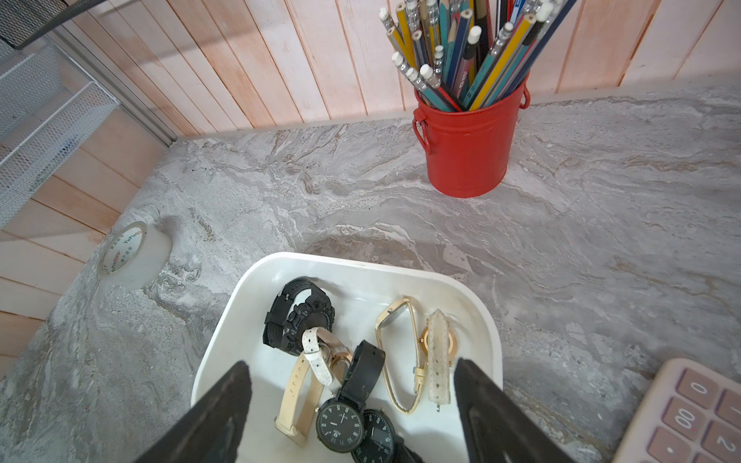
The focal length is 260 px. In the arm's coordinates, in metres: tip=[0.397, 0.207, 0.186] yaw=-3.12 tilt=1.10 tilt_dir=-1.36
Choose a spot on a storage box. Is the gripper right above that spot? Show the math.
Storage box: pixel (361, 264)
Spot straight below the gripper: (420, 401)
Error right in the picture: about -0.035 m
Error up in the picture: about 0.100 m
Picture right, in the arm's axes = (cos(yaw), sin(yaw)) = (cos(-3.12), sin(-3.12)) = (-1.000, -0.022)
Picture up, in the arm's axes = (-sin(yaw), cos(yaw)) = (0.022, -1.000)
Move = error right * picture right + error up * picture up = -0.035 * (-1.000, -0.022) + 0.100 * (0.022, -1.000) = (0.037, -0.099) m
Goal = tip + move = (0.397, 0.207) + (0.037, -0.099) = (0.434, 0.108) m
Distance to move = sqrt(0.037^2 + (-0.099)^2) = 0.106 m
Lined up (within 0.02 m)? 0.106 >= 0.02, so no
